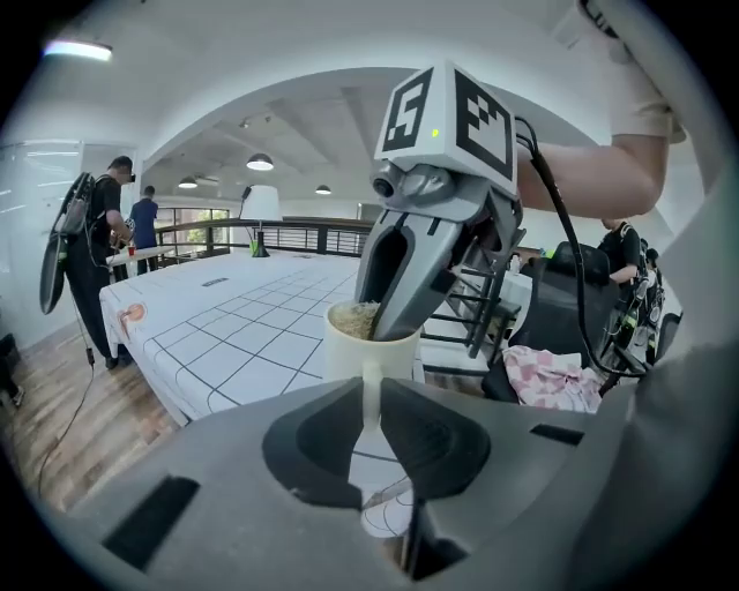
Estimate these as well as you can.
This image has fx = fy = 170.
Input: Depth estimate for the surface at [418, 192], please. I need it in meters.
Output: I'd estimate 0.102 m.
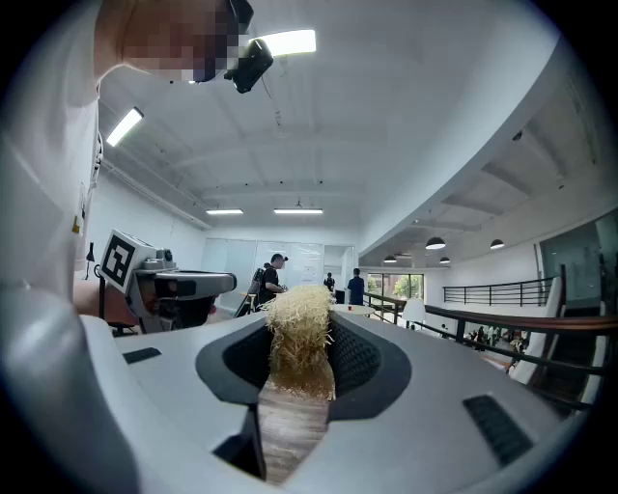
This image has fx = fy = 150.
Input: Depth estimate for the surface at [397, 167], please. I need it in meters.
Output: I'd estimate 1.952 m.
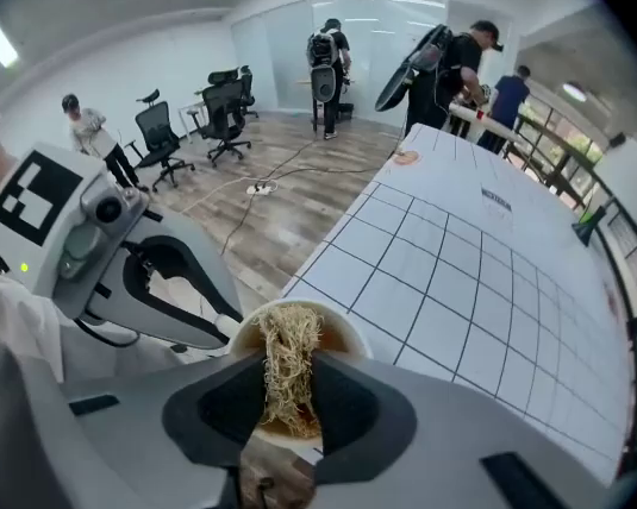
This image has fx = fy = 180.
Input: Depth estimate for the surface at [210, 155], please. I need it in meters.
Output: I'd estimate 2.319 m.
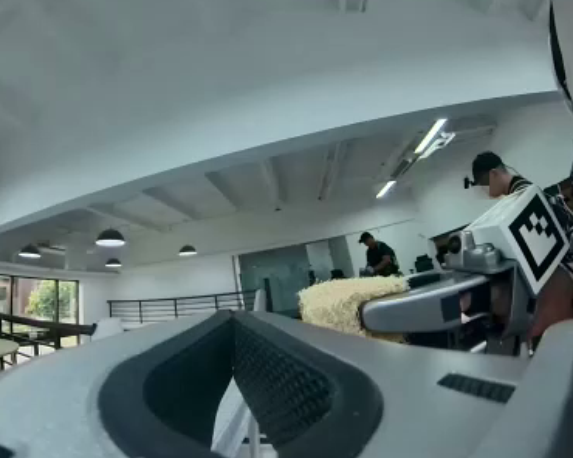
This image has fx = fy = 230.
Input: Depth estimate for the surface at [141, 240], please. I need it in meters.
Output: I'd estimate 6.332 m.
